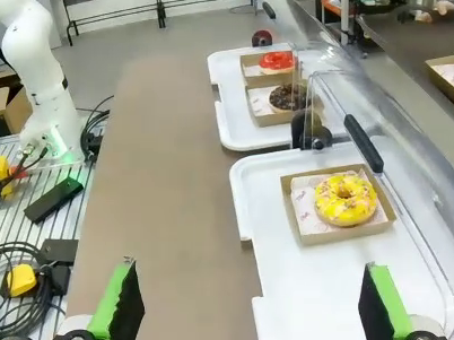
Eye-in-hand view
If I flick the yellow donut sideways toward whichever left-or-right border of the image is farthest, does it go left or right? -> left
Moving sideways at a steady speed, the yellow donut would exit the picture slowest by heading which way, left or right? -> left
